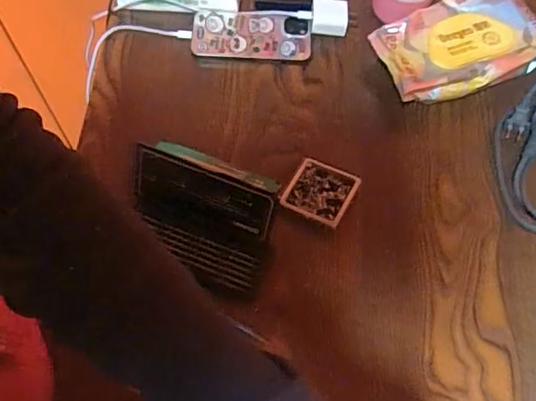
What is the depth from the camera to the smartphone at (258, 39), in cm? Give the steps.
Opposite edges: (191, 32), (311, 38)
True size across the view ~ 14.3 cm
Apparent size = sqrt((311 - 191)**2 + (38 - 32)**2) = 120 px
Focal length ~ 510 px
Depth = focal length * true size / apparent size = 510 * 14.3 / 120 = 60.8 cm
